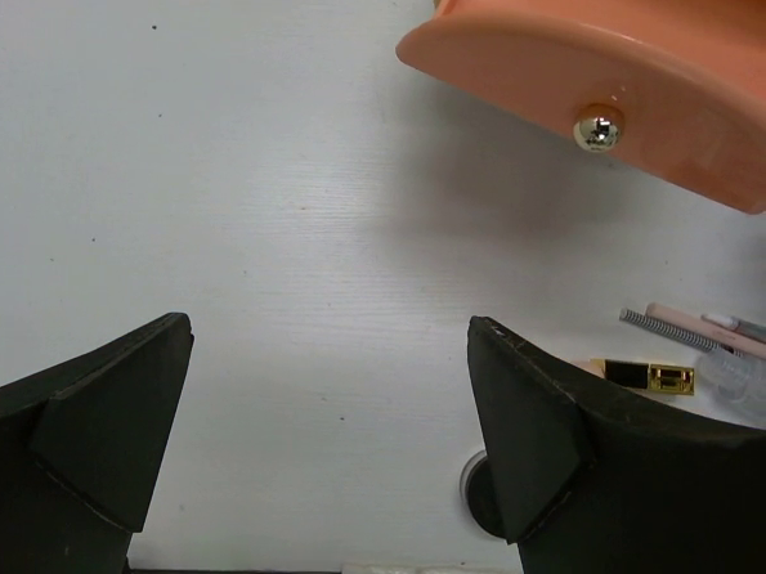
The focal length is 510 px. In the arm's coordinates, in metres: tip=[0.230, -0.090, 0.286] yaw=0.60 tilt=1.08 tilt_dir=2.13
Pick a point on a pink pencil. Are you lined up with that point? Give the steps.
Pink pencil: pixel (664, 313)
Going straight down, the gripper lands at: (319, 353)
Gap right in the picture ≈ 0.294 m
Gap up in the picture ≈ 0.033 m
Picture right, in the arm's axes = (cos(yaw), sin(yaw)) = (cos(0.60), sin(0.60)) = (0.825, 0.565)
Picture up, in the arm's axes = (-sin(yaw), cos(yaw)) = (-0.565, 0.825)
Move = gap right · picture right + gap up · picture up = 0.294 · (0.825, 0.565) + 0.033 · (-0.565, 0.825) = (0.224, 0.193) m
New position = tip + move = (0.230, -0.090) + (0.224, 0.193) = (0.454, 0.103) m
Distance to move = √(0.224² + 0.193²) = 0.296 m
Lined up (within 0.02 m)? 0.296 ≥ 0.02, so no
